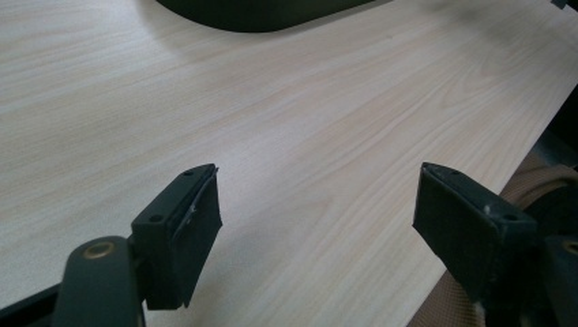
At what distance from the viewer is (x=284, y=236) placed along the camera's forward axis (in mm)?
149

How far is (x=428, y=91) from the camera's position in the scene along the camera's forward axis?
24.2 centimetres

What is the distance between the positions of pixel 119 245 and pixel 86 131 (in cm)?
11.1

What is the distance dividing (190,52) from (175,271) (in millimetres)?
163

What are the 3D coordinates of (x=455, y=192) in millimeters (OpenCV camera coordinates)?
(46, 8, 81)

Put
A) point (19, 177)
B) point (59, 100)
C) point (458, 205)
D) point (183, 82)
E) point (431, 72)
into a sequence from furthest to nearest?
point (431, 72) > point (183, 82) > point (59, 100) > point (19, 177) > point (458, 205)

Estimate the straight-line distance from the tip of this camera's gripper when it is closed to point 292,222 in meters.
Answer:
0.05

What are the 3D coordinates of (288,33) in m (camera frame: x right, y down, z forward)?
(-0.001, -0.101, 0.228)

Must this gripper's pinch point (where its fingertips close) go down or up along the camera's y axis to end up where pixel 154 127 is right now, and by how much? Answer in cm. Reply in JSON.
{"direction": "up", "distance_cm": 2.7}

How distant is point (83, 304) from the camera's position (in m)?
0.05

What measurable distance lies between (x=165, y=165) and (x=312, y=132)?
0.290 ft

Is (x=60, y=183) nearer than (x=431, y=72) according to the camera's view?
Yes

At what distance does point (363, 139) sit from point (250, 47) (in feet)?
0.34

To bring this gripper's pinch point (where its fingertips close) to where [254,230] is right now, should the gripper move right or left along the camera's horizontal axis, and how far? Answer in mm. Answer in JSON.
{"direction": "left", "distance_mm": 27}

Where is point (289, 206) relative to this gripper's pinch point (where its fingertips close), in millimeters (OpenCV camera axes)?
(-9, 15, 44)

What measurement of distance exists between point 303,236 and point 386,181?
67 millimetres

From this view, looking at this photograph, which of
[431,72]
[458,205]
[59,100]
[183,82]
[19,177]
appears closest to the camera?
[458,205]

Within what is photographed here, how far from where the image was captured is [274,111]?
0.613 ft

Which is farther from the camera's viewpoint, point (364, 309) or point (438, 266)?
point (438, 266)

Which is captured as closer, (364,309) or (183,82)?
(364,309)

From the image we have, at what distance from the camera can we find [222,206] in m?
0.15

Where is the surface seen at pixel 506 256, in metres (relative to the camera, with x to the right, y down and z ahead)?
(0.050, 0.021, 0.067)

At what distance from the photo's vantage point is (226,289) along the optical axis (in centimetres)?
13.0

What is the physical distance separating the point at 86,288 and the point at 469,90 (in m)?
0.30

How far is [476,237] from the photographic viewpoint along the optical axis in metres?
0.07

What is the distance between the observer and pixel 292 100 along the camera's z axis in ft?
0.64

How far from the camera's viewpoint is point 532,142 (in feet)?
0.81
